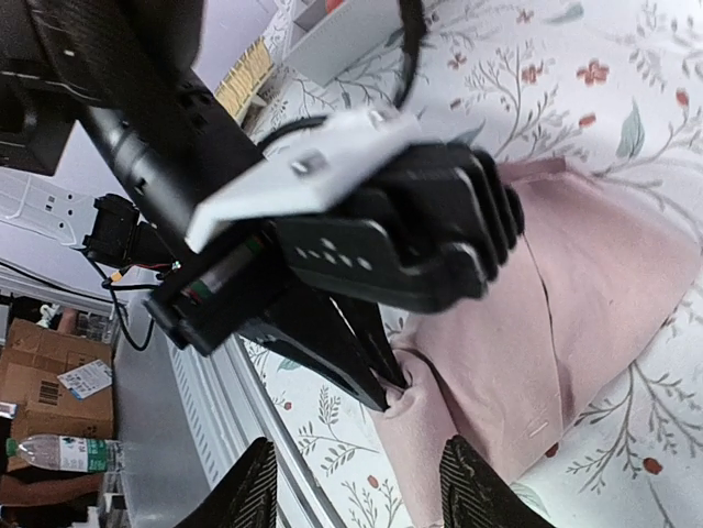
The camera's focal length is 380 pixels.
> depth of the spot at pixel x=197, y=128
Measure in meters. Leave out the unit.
0.125
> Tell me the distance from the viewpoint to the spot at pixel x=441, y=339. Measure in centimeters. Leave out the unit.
16.3
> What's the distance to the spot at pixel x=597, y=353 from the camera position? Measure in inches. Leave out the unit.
4.5
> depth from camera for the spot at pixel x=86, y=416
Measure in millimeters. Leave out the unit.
547
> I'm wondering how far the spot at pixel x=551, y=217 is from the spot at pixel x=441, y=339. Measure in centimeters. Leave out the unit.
7.2
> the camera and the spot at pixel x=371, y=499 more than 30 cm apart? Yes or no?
no
